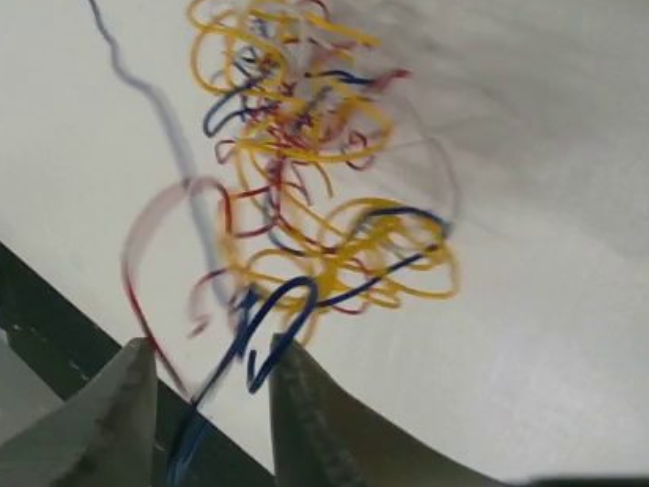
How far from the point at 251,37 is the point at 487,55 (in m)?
0.102

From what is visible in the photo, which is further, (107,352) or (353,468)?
(107,352)

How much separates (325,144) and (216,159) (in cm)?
6.9

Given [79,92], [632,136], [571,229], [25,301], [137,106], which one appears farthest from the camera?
[25,301]

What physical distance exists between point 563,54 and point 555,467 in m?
0.157

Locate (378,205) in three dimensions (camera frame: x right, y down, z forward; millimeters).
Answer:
(20, -15, 280)

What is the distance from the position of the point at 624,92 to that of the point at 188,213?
218 millimetres

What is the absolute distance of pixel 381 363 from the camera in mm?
314

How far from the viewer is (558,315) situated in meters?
0.251

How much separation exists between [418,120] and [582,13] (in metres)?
0.063

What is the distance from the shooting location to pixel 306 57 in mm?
272

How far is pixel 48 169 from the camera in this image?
0.434 m

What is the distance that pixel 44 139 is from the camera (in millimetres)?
422

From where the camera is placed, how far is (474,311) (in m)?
0.272

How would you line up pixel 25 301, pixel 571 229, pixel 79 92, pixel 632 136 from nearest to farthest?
pixel 632 136
pixel 571 229
pixel 79 92
pixel 25 301

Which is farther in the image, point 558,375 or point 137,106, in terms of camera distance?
point 137,106

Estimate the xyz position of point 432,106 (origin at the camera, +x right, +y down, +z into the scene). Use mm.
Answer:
(36, -48, 248)

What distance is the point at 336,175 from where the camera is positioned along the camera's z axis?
0.287 metres

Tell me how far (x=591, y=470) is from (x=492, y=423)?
0.127 feet

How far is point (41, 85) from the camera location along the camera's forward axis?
0.399m

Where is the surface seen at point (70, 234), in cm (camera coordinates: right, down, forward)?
(-17.6, -0.7, 44.9)

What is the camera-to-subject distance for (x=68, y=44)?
366mm

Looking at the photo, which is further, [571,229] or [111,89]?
[111,89]
